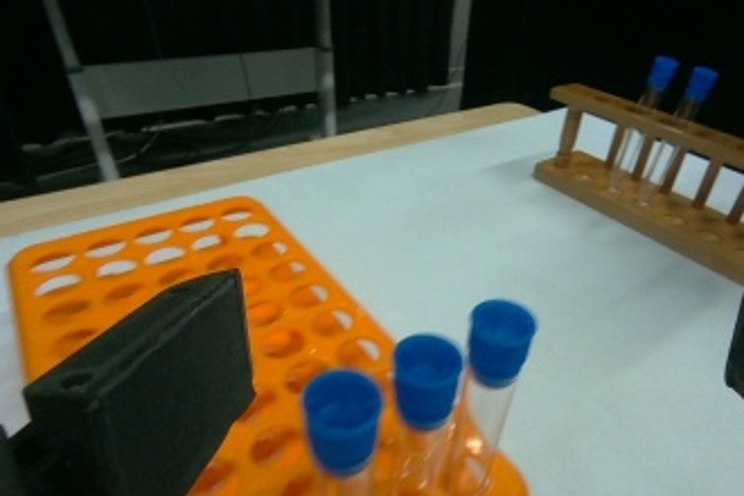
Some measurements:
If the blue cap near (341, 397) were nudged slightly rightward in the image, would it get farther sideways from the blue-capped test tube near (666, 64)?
no

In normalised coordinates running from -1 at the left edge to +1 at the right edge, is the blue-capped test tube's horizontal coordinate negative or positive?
positive

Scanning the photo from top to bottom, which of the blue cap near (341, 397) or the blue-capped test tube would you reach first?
the blue-capped test tube

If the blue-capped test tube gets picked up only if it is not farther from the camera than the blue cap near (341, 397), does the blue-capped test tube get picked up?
no

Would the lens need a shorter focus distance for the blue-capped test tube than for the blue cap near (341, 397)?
no

